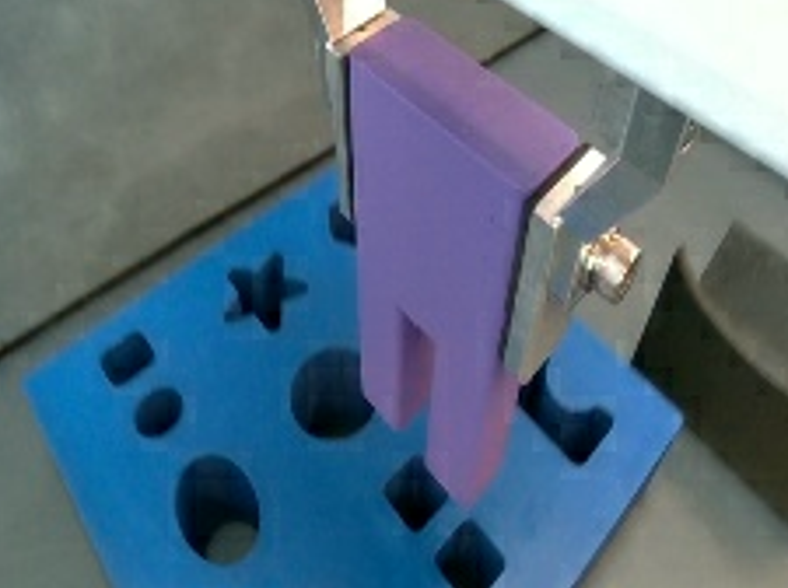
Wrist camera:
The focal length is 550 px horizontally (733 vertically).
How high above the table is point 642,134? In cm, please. 20.8
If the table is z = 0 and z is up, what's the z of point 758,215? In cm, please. 0.0
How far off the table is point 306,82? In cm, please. 3.6
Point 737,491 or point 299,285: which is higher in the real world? point 299,285
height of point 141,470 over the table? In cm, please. 4.9
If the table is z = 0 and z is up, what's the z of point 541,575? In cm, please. 4.9
